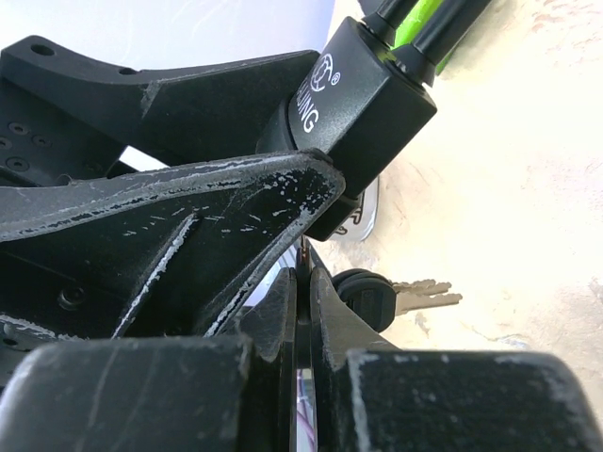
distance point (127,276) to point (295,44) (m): 0.579
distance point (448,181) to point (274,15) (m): 0.422
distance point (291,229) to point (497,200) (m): 0.218
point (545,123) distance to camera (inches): 9.1
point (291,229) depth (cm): 9.3
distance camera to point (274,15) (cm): 56.4
